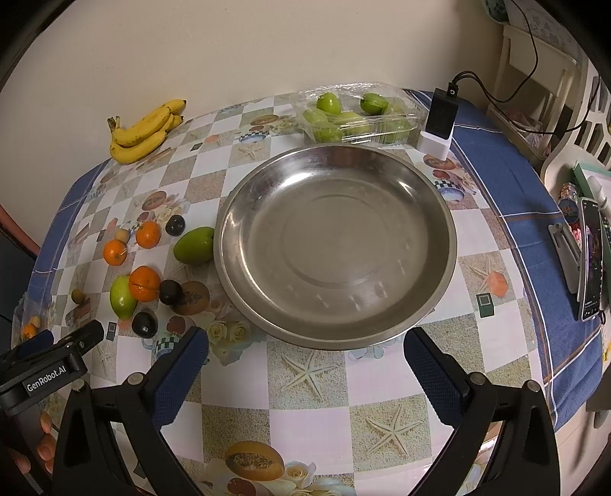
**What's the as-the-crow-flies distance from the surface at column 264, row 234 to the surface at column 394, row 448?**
About 246 mm apart.

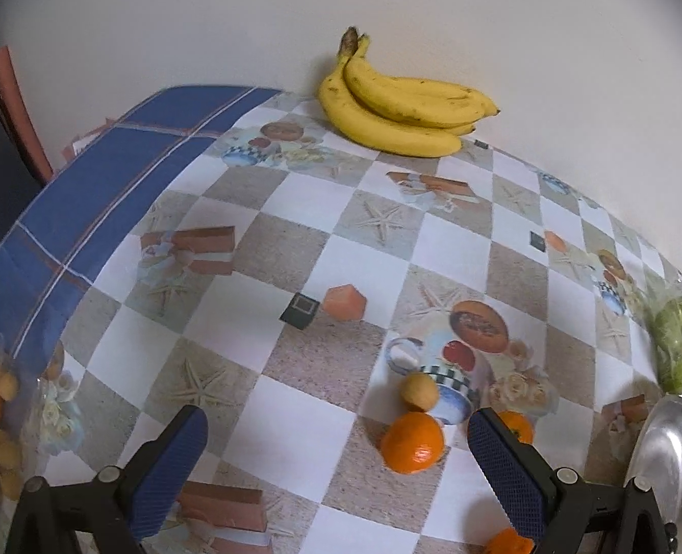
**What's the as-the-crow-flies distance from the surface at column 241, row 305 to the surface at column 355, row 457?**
About 130 mm apart.

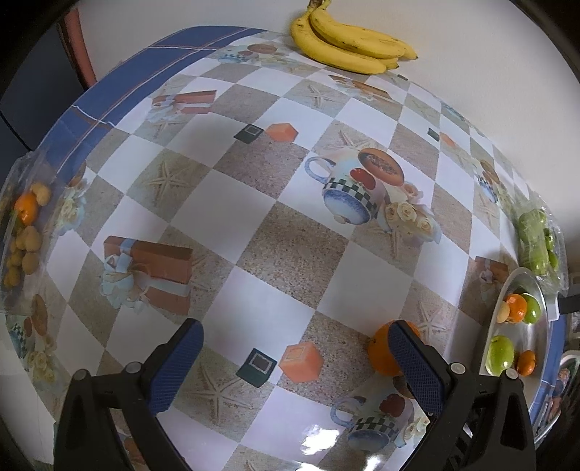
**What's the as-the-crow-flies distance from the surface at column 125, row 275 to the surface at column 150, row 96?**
About 248 mm apart.

